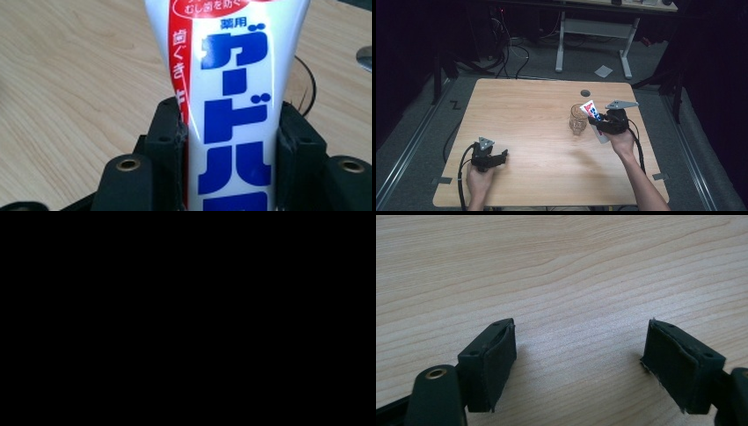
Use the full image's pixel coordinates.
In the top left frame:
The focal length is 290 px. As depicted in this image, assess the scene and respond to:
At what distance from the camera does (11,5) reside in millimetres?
473

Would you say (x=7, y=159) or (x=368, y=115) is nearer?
(x=368, y=115)

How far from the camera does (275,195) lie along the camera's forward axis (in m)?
0.084

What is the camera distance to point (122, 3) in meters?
0.441

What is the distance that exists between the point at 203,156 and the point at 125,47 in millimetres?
318

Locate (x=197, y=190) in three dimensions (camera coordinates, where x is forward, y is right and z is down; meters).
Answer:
(0.084, 0.003, 0.025)

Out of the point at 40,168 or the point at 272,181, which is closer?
the point at 272,181

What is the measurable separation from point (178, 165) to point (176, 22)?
0.042m

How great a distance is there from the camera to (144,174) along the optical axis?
6.8 centimetres

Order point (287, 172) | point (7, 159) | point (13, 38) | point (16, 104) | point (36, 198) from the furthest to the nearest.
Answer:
point (13, 38)
point (16, 104)
point (7, 159)
point (36, 198)
point (287, 172)

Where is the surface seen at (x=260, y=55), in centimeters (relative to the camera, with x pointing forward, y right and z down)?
(8.3, 2.2, -1.5)

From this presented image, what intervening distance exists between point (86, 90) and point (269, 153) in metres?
0.291

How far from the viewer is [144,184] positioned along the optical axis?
0.065 m

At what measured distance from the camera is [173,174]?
0.251 feet

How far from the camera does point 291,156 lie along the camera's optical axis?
0.074 metres

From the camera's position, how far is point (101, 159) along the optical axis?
280 millimetres

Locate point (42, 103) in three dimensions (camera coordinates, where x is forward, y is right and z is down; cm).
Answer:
(33.6, -16.5, -0.3)

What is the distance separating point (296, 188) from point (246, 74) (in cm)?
3.5

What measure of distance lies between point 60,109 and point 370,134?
1.057 feet

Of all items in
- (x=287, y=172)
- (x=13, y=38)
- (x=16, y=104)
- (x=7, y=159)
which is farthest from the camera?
(x=13, y=38)

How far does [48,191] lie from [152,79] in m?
0.157

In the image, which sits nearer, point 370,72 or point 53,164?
point 53,164

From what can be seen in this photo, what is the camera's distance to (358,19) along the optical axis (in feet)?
1.184
